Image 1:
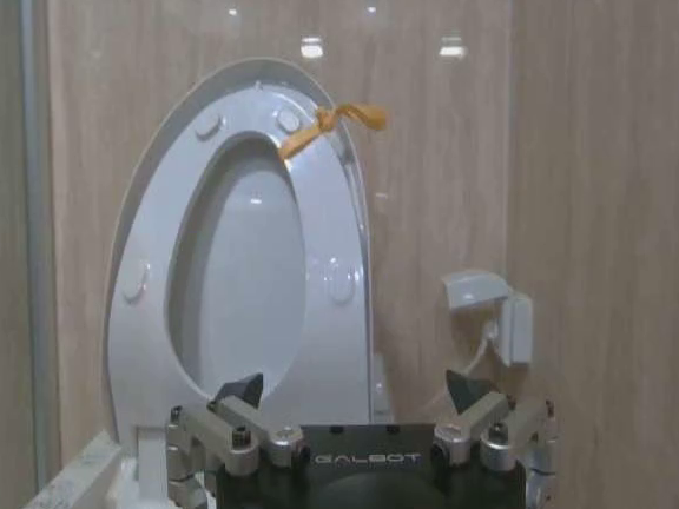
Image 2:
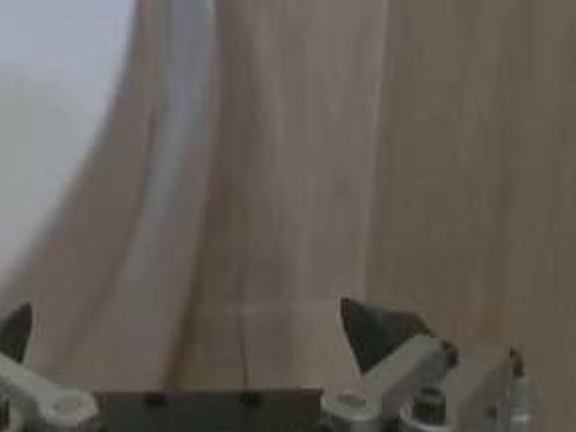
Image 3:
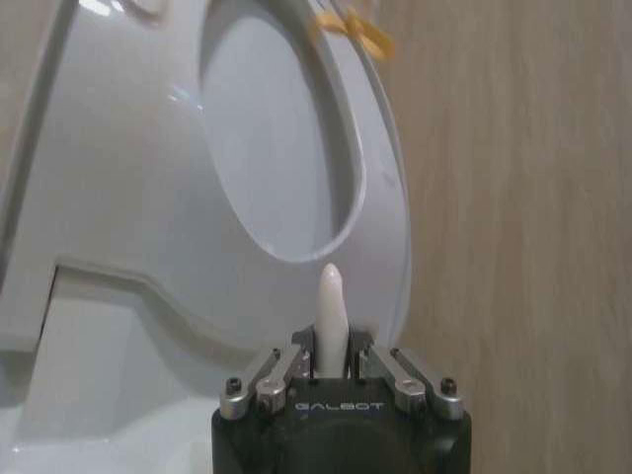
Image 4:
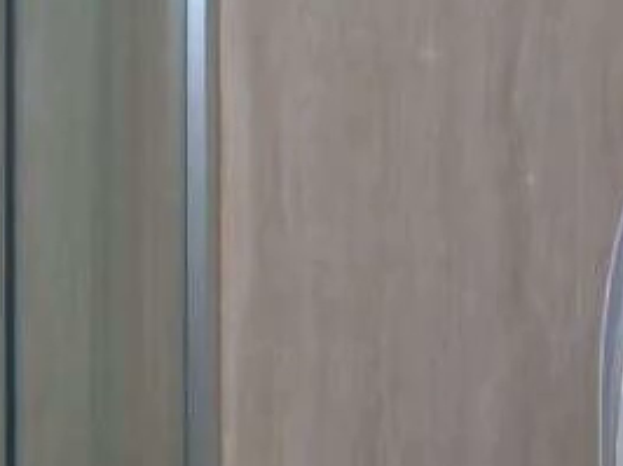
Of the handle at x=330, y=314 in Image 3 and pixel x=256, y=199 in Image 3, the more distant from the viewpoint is pixel x=256, y=199 in Image 3.
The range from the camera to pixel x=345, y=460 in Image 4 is 881 mm.
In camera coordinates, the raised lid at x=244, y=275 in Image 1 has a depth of 585 mm.
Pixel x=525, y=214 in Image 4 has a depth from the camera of 873 mm.
